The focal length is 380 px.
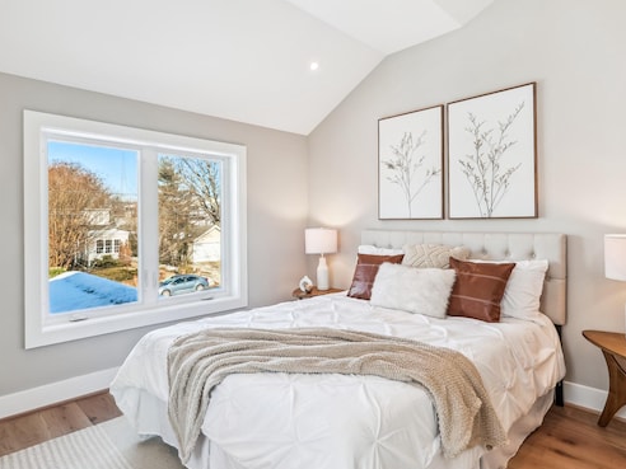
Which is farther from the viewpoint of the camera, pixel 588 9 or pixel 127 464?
pixel 588 9

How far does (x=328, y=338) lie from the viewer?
2.04 metres

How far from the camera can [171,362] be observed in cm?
195

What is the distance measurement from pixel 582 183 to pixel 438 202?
104 centimetres

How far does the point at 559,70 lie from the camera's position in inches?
108

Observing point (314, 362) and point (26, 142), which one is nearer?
point (314, 362)

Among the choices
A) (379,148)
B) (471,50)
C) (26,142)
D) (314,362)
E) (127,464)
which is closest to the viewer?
(314,362)

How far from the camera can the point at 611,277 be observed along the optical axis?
2.32 meters

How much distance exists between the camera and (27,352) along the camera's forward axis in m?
2.64

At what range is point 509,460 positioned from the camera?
2.14 meters

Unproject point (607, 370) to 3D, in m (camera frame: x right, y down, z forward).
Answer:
(1.96, 0.90, 2.65)

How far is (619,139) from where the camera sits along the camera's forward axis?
8.34 feet

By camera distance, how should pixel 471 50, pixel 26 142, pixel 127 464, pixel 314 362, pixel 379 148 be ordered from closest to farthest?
1. pixel 314 362
2. pixel 127 464
3. pixel 26 142
4. pixel 471 50
5. pixel 379 148

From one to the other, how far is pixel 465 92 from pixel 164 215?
2.84 meters

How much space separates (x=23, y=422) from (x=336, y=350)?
88.5 inches

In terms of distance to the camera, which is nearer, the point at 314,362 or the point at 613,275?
the point at 314,362

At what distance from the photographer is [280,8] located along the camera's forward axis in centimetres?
285

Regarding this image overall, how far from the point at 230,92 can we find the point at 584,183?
2887 millimetres

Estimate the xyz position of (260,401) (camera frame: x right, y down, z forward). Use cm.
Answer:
(-21, 64, 150)

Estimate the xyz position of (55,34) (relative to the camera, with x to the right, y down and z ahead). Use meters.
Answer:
(-1.68, -1.30, 2.38)

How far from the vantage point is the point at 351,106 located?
4.07 m

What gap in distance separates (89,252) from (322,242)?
2151 millimetres

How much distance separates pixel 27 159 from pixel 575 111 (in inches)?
150
